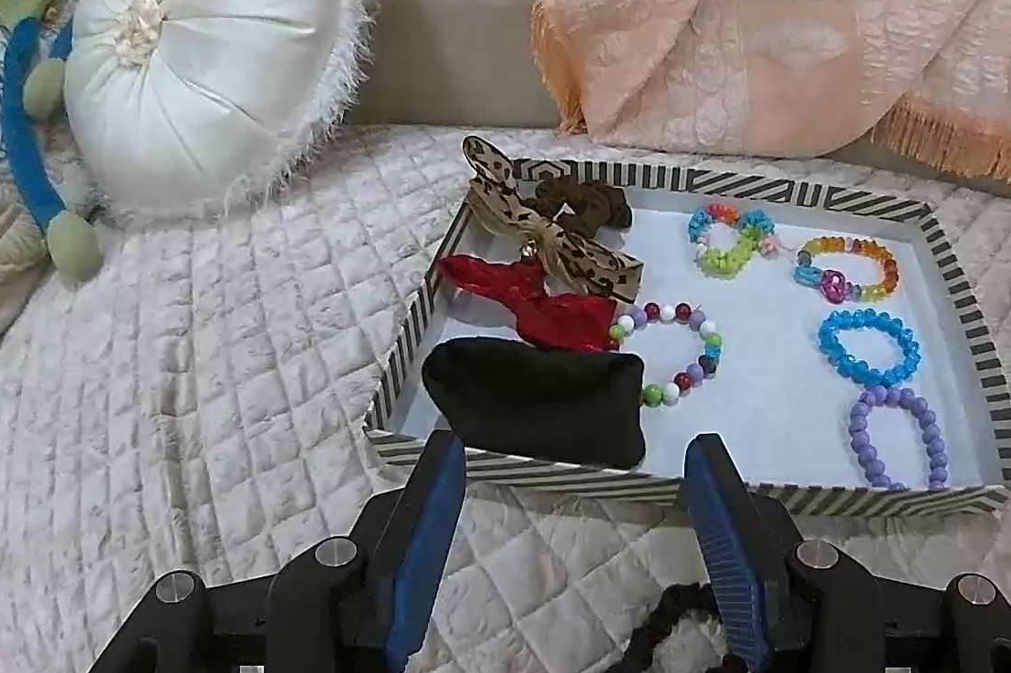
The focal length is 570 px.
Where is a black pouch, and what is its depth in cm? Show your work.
Position in the image: (535, 394)
Edge pixels: (423, 379), (640, 412)
Span in the image = √((640 - 423)² + (412 - 379)²) = 219 px
Physical span ≈ 10.0 cm
Distance = focal length · physical span / span in the image = 570 · 10.0 / 219 = 26.0 cm
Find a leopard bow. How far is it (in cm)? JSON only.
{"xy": [553, 248], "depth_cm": 33.8}
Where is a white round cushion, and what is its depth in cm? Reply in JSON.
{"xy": [206, 29], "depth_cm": 35.0}
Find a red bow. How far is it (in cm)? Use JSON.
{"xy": [553, 312], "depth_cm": 30.3}
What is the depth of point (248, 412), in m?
0.295
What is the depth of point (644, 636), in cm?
20.7
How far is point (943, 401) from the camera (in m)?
0.277
